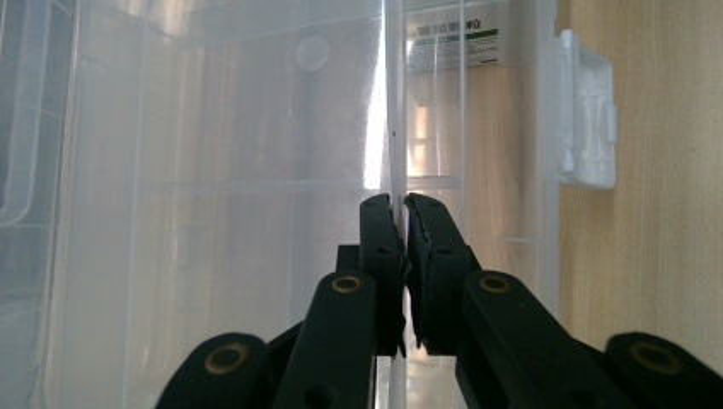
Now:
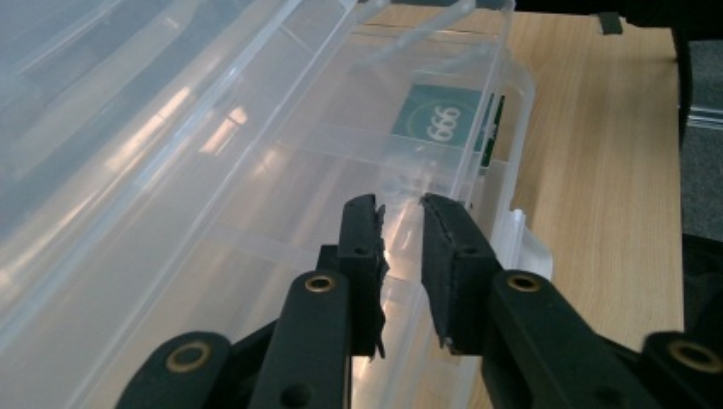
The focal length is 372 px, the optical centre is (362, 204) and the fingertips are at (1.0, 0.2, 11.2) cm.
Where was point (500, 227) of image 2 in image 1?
[548, 64]
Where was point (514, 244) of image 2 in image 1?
[570, 77]
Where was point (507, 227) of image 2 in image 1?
[557, 61]
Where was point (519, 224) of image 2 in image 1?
[571, 50]
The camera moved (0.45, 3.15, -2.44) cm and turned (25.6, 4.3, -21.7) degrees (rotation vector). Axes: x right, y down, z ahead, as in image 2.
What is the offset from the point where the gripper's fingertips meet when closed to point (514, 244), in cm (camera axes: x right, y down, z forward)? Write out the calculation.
Same point in image 1: (570, 77)
Lens distortion: small
Corrected for the turn = (570, 77) rotated by (-25.6, -4.3, 21.7) degrees = (534, 322)
Parallax in y = 322 - 244 = 78 px
Pixels from centre = 322 - 204 = 118 px
Depth = (focal length * move down - pixels from centre * move ahead) / parallax = (372 * 3.15 - 118 * (-2.44)) / 78 = (1171.8 - (-287.92)) / 78 = 1459.72 / 78 = 18.7 cm
Right of the camera = (x - centre x) * depth / focal length = (514 - 362) * 18.7 / 372 = 7.6 cm
Down from the camera = (y - centre y) * depth / focal length = (244 - 204) * 18.7 / 372 = 2.0 cm
Offset = (right, down, depth) - fingertips = (7.6, 2.0, 18.7) - (1.0, 0.2, 11.2) = (6.6, 1.8, 7.5) cm
Between the fingers? no
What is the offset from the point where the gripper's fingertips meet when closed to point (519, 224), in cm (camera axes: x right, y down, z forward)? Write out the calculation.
Same point in image 1: (571, 50)
Lens distortion: small
Corrected for the turn = (571, 50) rotated by (-25.6, -4.3, 21.7) degrees = (538, 298)
Parallax in y = 298 - 224 = 74 px
Pixels from centre = 298 - 204 = 94 px
Depth = (focal length * move down - pixels from centre * move ahead) / parallax = (372 * 3.15 - 94 * (-2.44)) / 74 = (1171.8 - (-229.36)) / 74 = 1401.16 / 74 = 18.9 cm
Right of the camera = (x - centre x) * depth / focal length = (519 - 362) * 18.9 / 372 = 8.0 cm
Down from the camera = (y - centre y) * depth / focal length = (224 - 204) * 18.9 / 372 = 1.0 cm
Offset = (right, down, depth) - fingertips = (8.0, 1.0, 18.9) - (1.0, 0.2, 11.2) = (7.0, 0.8, 7.7) cm
Between the fingers? no
